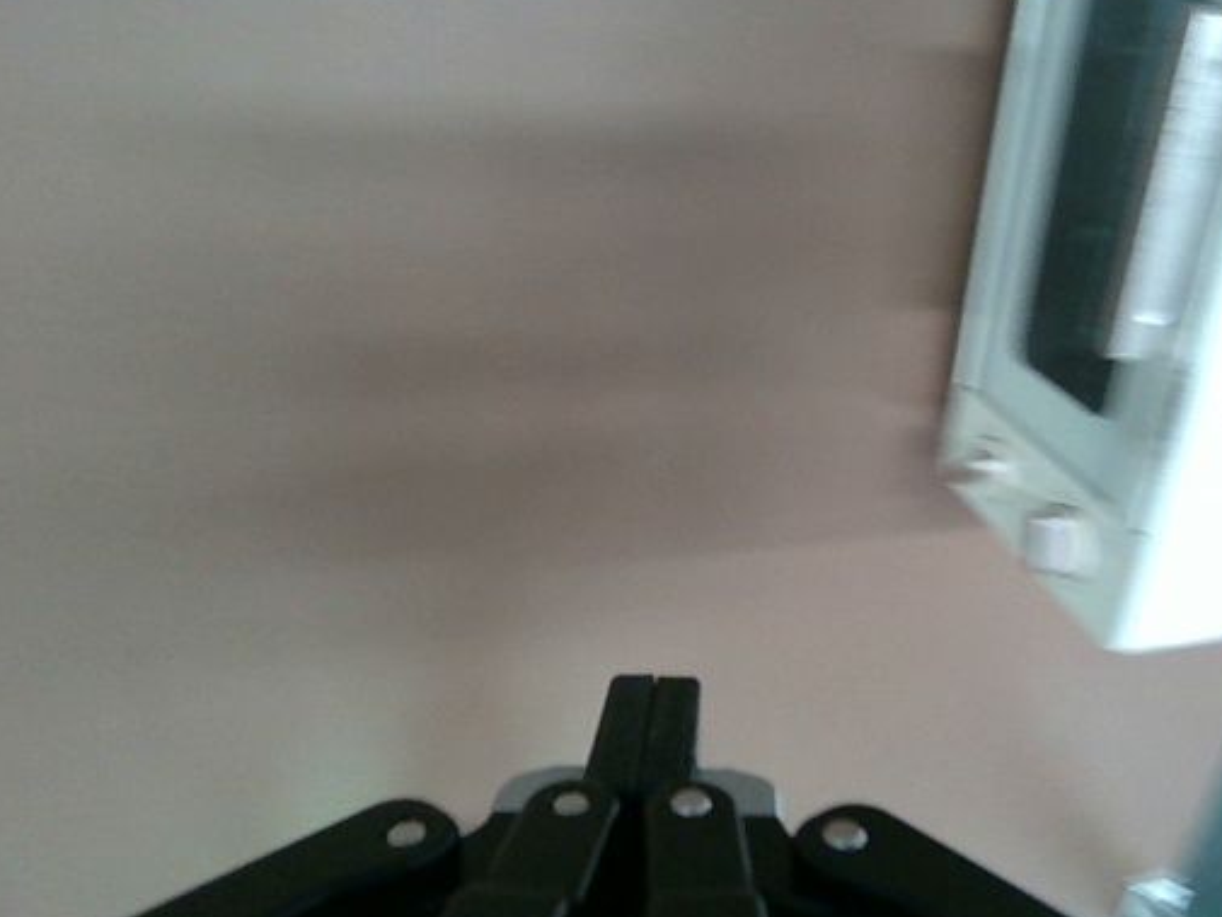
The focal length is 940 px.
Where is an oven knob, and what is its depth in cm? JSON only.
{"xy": [1058, 531], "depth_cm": 45.6}
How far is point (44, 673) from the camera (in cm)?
49.8
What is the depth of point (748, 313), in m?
0.526
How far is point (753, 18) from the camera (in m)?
0.464
